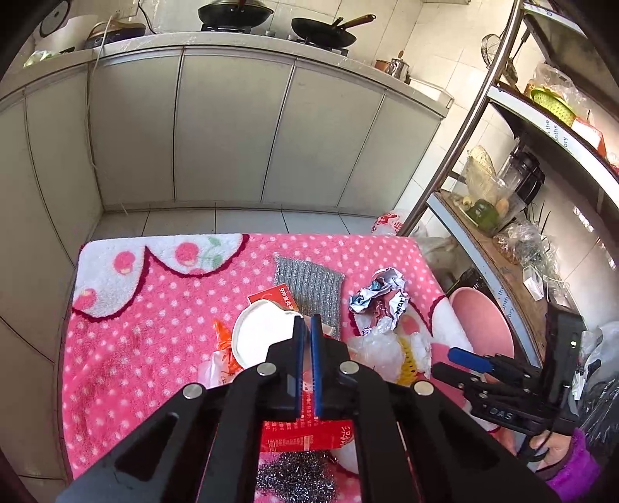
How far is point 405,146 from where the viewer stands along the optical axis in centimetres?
101.0

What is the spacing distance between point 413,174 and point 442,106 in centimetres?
43.3

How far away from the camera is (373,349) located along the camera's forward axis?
187 mm

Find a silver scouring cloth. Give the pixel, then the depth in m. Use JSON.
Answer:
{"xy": [310, 283], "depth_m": 0.281}

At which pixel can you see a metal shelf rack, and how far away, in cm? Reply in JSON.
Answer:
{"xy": [474, 257], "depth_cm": 50.1}

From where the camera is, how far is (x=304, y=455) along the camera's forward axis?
15.2 centimetres

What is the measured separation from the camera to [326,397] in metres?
0.07

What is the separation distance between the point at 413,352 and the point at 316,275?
150mm

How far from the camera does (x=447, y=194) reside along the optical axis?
1.968 feet

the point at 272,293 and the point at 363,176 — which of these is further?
the point at 363,176

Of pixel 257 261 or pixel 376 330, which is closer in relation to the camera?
pixel 376 330

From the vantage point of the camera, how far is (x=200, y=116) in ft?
2.23

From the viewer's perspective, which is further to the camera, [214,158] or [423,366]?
[214,158]

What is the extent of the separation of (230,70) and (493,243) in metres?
0.98

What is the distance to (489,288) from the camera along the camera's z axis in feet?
1.51

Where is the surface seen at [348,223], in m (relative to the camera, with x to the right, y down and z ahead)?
(0.224, -0.216, 1.275)

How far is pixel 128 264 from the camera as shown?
21.9cm

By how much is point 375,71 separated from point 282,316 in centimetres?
99.0

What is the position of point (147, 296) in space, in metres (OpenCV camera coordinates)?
(-0.171, 0.035, 0.212)
